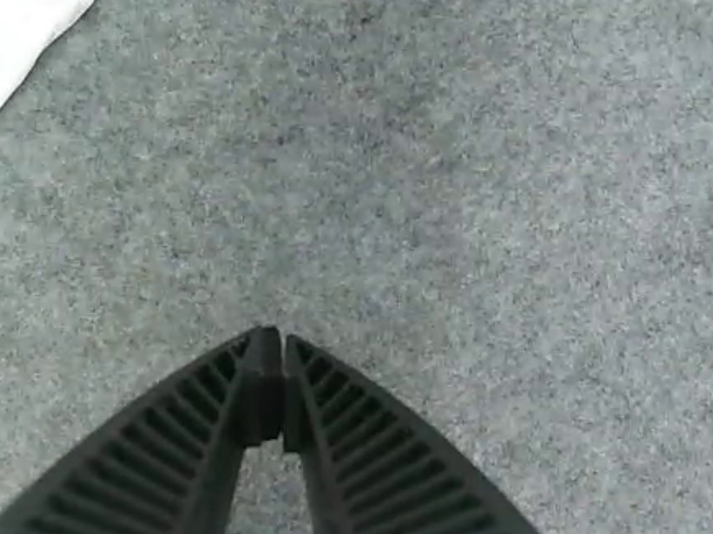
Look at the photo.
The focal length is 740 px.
1. Tell me which of the spot at pixel (343, 531) and the spot at pixel (690, 166) is more distant from the lens.
spot at pixel (690, 166)
2. Tell me how far into the scene the spot at pixel (548, 38) sits, measured from the camera. [cm] Round it.
28
3. Depth to the spot at pixel (435, 156), please. [cm] Round it.
28
4. Where along the depth axis is the spot at pixel (697, 529), counting from the camera in cm? Round it.
28
5. Distance of the spot at pixel (63, 241) from the lens in cm? Round it.
26
6. Can you measure the spot at pixel (63, 241) to the spot at pixel (343, 531) in cm? Round it.
21
7. Estimate the distance that separates the spot at pixel (690, 166) and the spot at pixel (435, 156). [cm] Round it.
10
